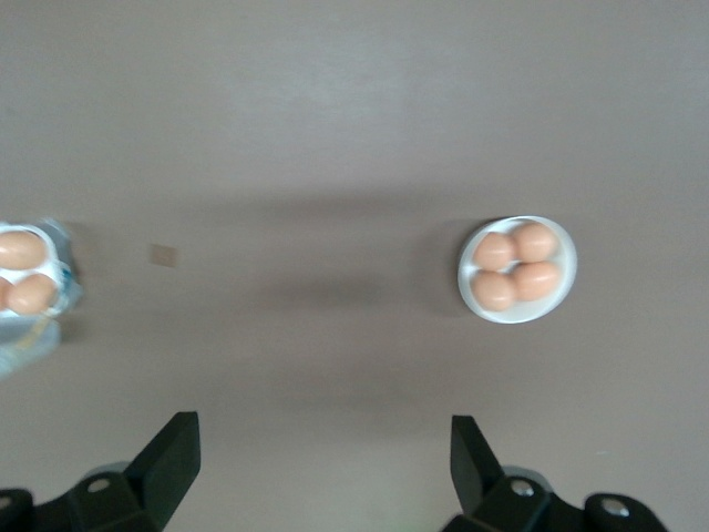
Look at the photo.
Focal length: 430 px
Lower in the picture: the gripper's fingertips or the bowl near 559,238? the gripper's fingertips
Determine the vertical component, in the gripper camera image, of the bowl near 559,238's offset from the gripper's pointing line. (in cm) up 5.6 centimeters
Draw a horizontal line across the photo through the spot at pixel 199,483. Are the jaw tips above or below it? above
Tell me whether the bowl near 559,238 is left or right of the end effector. right
